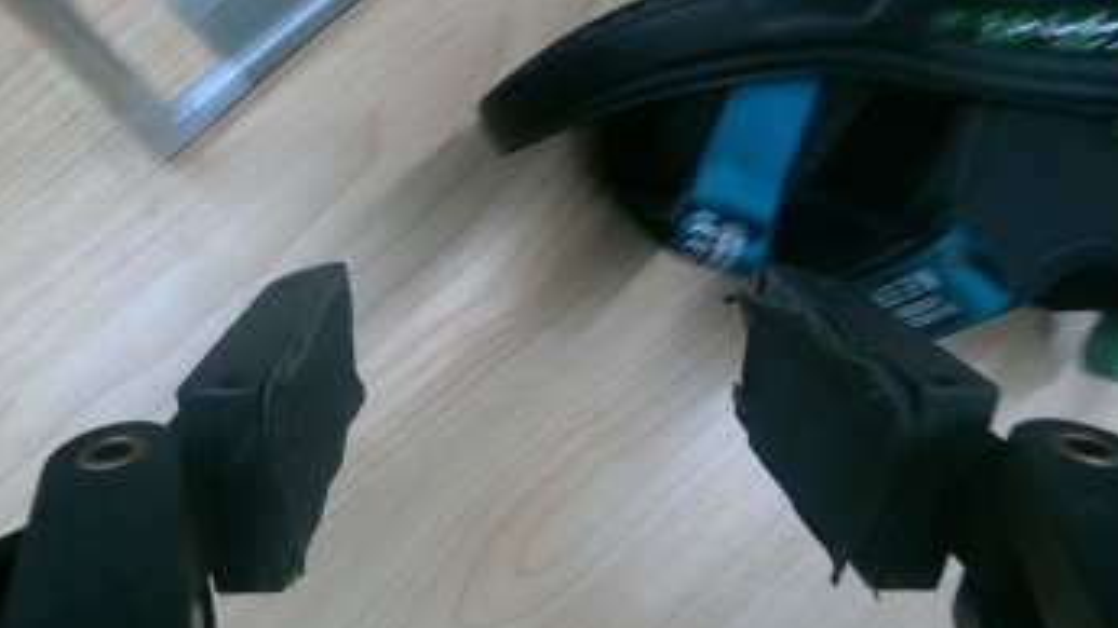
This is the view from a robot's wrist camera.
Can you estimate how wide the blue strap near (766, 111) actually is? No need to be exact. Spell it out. sixteen millimetres
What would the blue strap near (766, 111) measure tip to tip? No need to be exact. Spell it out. thirty-eight millimetres
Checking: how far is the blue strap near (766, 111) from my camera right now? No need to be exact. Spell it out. one hundred thirty-eight millimetres
